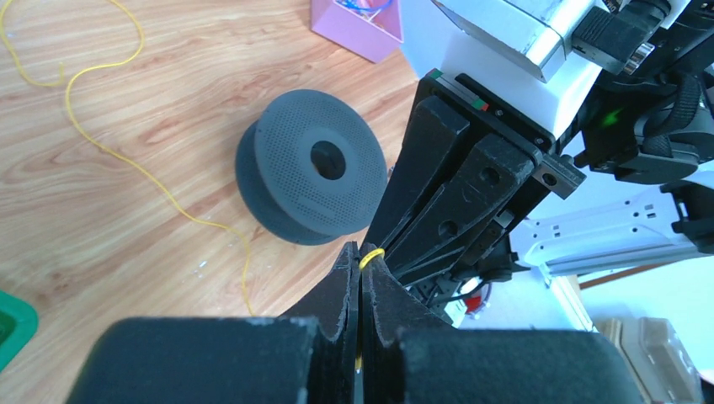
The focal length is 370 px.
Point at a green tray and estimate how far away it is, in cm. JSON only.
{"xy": [18, 315], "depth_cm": 25.6}
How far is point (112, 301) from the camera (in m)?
0.34
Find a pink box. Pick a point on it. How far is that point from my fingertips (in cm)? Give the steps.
Where the fingertips would meet: pixel (360, 248), depth ≈ 14.9 cm
Pink box: pixel (373, 39), depth ≈ 63.6 cm
Ahead = object depth - fingertip depth = 63.6 - 14.9 = 48.7 cm
Right of the fingertips ≈ 1.9 cm
Down from the fingertips ≈ -30.8 cm
Distance = sqrt(ahead^2 + right^2 + down^2) = sqrt(48.7^2 + 1.9^2 + (-30.8)^2) = 57.7 cm
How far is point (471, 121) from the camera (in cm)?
14.9
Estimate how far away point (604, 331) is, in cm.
205.9
